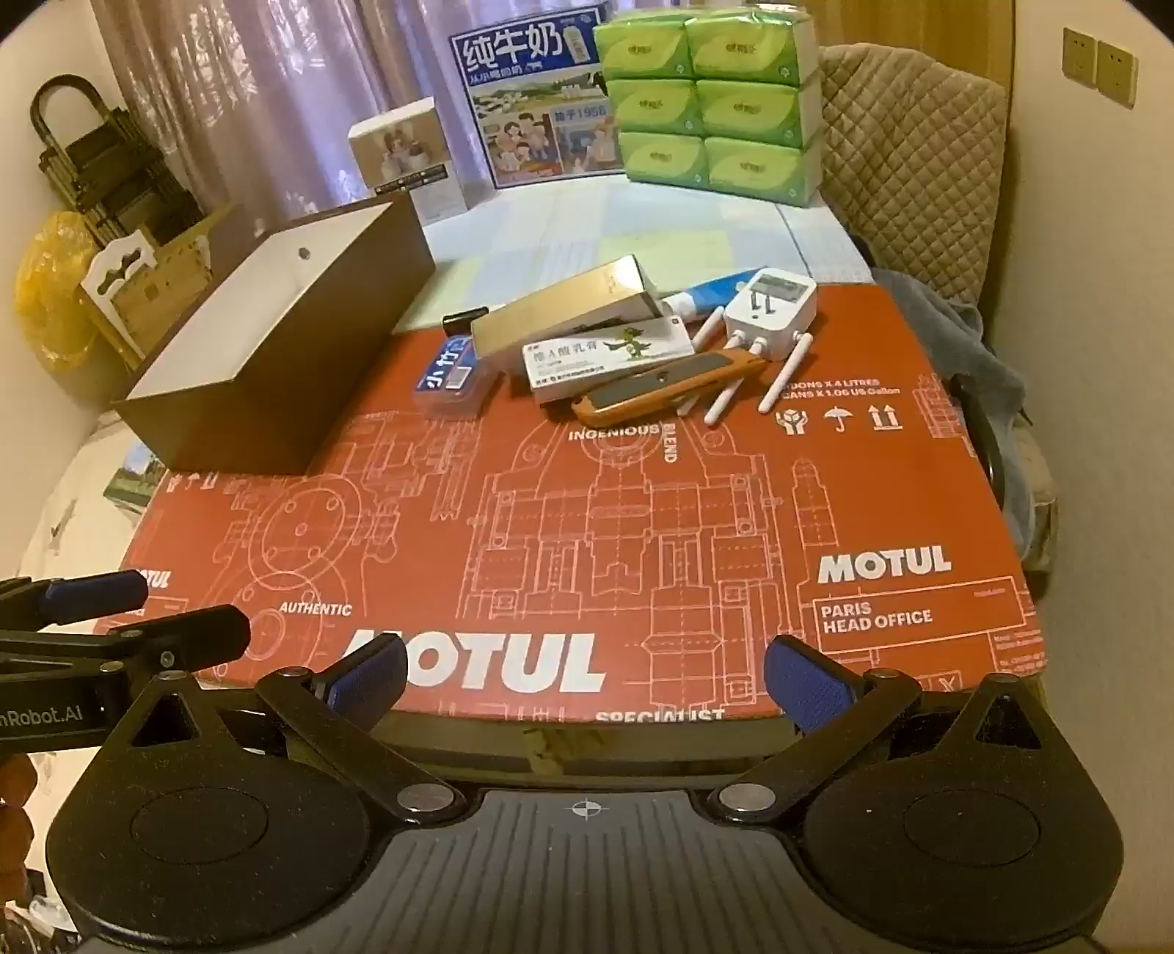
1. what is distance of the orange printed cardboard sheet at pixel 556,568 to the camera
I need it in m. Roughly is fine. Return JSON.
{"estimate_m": 0.34}
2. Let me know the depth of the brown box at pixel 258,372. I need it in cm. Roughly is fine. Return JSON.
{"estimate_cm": 38}
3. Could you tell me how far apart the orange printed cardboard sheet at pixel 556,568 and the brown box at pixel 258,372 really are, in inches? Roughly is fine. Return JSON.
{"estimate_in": 11}
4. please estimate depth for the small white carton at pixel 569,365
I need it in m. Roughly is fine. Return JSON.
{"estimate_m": 0.40}
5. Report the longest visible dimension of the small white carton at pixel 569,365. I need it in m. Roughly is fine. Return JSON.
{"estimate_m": 0.13}
